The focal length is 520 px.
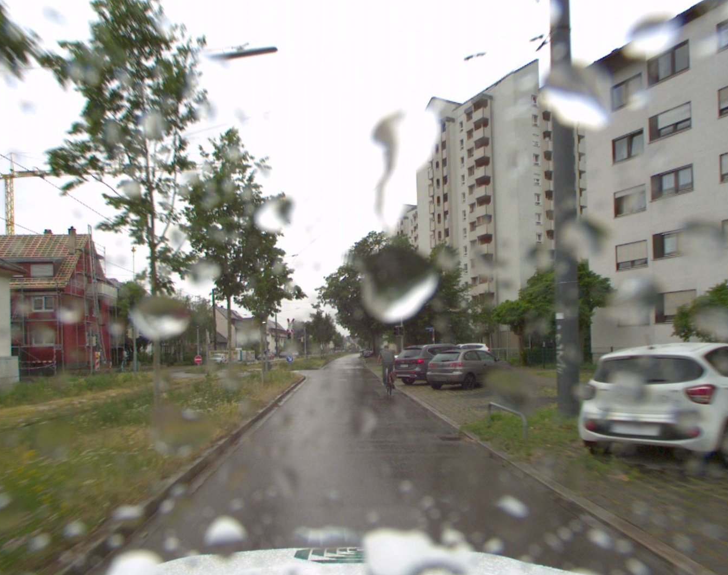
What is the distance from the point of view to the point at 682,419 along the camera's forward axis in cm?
635

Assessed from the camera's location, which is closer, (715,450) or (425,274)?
(715,450)

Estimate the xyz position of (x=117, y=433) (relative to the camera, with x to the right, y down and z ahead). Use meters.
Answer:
(-3.73, 2.17, 7.44)

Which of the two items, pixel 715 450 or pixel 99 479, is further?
pixel 715 450

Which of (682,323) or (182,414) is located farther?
(682,323)

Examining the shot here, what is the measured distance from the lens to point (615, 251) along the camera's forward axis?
1123 inches

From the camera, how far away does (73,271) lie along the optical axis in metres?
42.5

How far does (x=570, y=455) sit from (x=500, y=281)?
226 feet

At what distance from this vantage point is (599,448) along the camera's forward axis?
725cm

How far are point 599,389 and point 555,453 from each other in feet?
3.59

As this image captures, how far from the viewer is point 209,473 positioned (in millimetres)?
6249

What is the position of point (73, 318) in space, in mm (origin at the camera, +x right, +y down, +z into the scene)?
(-24128, 2562, 41768)

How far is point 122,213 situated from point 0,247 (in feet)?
150

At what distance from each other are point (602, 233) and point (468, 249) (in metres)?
50.3

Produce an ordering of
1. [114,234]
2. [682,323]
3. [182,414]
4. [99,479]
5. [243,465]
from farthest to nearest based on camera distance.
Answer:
[682,323] → [182,414] → [114,234] → [243,465] → [99,479]

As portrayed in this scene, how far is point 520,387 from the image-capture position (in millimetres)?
17990

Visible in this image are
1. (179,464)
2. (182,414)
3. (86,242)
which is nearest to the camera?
(179,464)

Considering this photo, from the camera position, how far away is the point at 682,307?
2104cm

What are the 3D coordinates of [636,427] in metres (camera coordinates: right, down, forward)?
(3.38, 1.74, 6.63)

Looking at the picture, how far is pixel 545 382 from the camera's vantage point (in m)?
17.7

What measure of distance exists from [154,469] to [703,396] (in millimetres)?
6424

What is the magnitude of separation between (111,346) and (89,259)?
9881 millimetres

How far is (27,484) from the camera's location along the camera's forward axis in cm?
428
